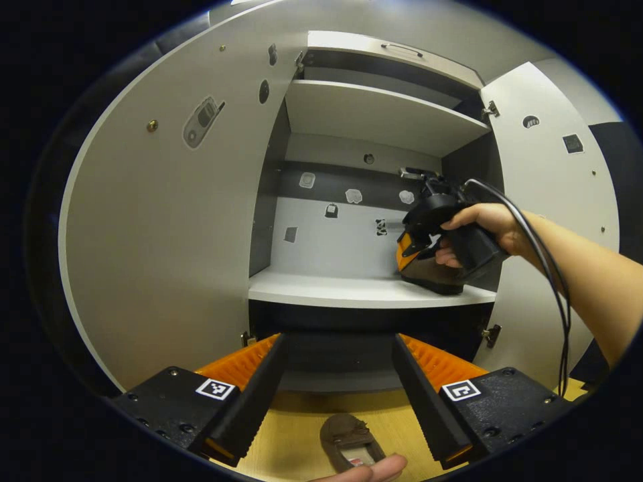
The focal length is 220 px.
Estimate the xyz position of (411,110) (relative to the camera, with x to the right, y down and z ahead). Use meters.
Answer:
(0.189, -0.330, 0.357)

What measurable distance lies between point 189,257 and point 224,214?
68 mm

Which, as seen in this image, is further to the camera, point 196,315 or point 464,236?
point 464,236

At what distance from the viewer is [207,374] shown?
78mm

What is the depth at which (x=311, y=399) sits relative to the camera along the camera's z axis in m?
0.35

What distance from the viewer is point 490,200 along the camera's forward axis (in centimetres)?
34.7

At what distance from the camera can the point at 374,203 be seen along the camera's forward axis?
55.2 centimetres

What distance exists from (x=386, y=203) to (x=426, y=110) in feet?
1.00

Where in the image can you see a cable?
(549, 268)

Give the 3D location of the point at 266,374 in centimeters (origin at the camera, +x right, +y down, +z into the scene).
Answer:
(-3.2, 8.3, 9.4)

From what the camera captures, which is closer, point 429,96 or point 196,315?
point 196,315

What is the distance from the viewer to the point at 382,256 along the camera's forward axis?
0.56 m

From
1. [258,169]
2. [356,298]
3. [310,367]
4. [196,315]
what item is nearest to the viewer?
[196,315]

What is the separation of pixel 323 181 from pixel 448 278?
0.40 m

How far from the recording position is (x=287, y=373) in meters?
0.32

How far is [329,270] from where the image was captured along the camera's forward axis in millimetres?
557

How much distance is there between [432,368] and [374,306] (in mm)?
211

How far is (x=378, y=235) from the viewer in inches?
21.99
